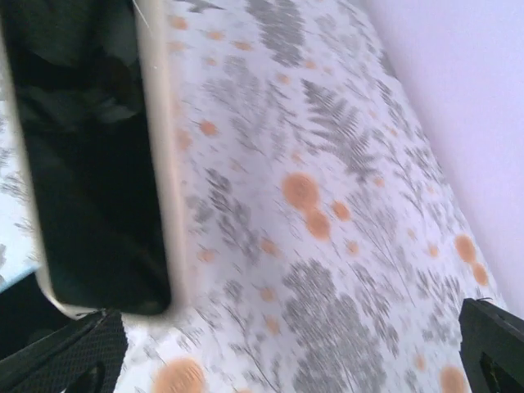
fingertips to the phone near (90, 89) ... 4.2 inches
